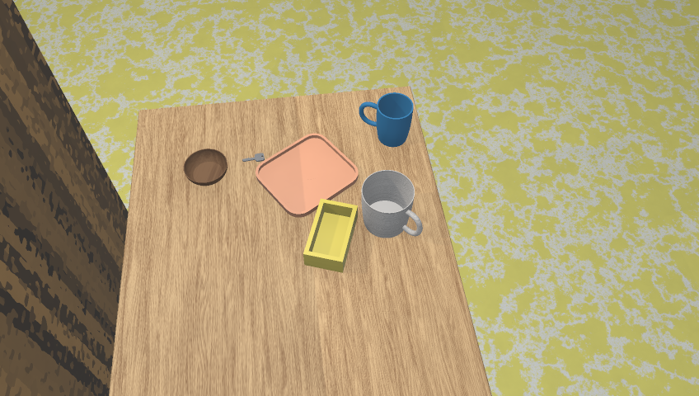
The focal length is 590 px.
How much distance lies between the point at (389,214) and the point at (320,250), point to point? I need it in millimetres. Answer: 146
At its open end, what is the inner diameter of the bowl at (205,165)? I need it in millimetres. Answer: 81
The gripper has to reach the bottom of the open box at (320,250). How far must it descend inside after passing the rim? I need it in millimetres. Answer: 31
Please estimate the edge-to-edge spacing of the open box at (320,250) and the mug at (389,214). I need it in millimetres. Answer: 8
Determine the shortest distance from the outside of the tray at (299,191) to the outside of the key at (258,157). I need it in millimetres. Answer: 9
